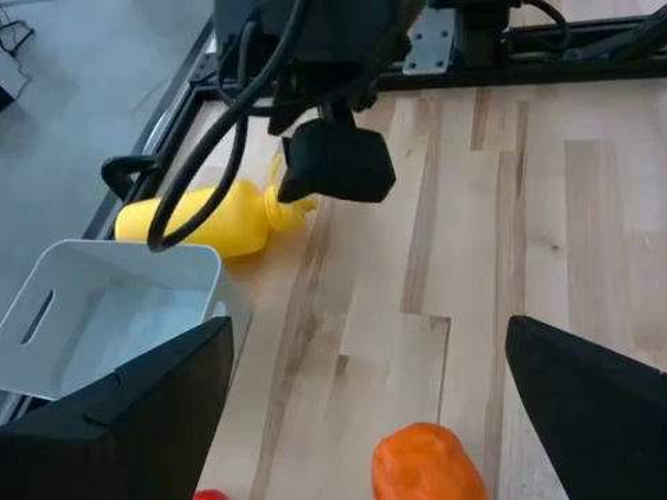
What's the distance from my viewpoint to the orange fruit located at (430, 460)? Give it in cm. The orange fruit located at (430, 460) sits about 26.2 centimetres away.
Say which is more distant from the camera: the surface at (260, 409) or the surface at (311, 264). The surface at (311, 264) is farther.
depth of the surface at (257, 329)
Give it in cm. I'd estimate 40.9 centimetres.
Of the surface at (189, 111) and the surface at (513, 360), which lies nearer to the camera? That's the surface at (513, 360).
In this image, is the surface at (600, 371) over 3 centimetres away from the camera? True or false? True
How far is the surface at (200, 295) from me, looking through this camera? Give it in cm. 43.9 centimetres, roughly.
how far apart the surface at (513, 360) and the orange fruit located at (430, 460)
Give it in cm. Just about 18.6 centimetres.
